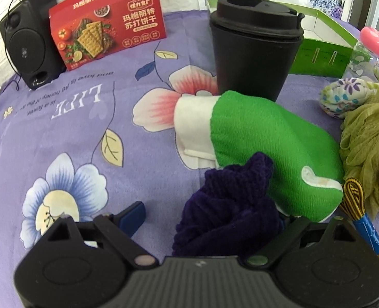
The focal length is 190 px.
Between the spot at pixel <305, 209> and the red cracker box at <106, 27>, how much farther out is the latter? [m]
0.181 m
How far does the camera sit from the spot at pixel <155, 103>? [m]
0.225 m
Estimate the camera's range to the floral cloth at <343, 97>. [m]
0.143 m
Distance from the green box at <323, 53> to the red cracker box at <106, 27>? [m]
0.381 m
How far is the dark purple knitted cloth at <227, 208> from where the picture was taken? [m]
0.106 m
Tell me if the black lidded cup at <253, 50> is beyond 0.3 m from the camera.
no
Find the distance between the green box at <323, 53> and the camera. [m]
0.205 m
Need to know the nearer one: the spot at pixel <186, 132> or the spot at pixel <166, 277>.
the spot at pixel <166, 277>
